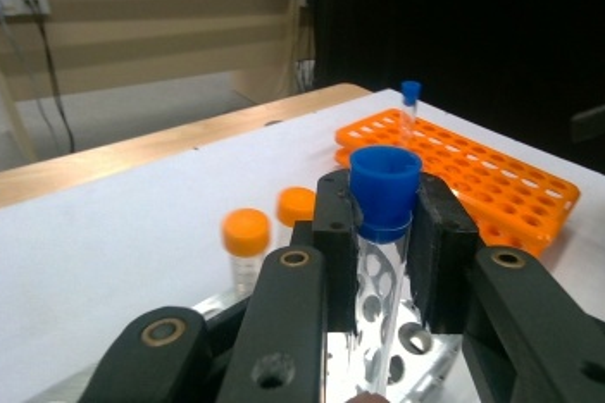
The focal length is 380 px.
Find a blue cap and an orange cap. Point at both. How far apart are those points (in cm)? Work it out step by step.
Blue cap: pixel (381, 209), depth ≈ 9.5 cm
Orange cap: pixel (247, 226), depth ≈ 16.0 cm
Gap in the image plane ≈ 5.1 cm
Depth gap = 16.0 - 9.5 = 6.5 cm
Total distance = √(gap in the image plane² + depth gap²) = √(5.1² + 6.5²) = 8.3 cm
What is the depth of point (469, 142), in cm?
44.1
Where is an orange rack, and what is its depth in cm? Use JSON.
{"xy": [517, 200], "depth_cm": 35.7}
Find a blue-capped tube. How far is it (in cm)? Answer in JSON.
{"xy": [381, 183], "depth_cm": 9.2}
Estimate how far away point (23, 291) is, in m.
0.27
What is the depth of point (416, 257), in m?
0.10
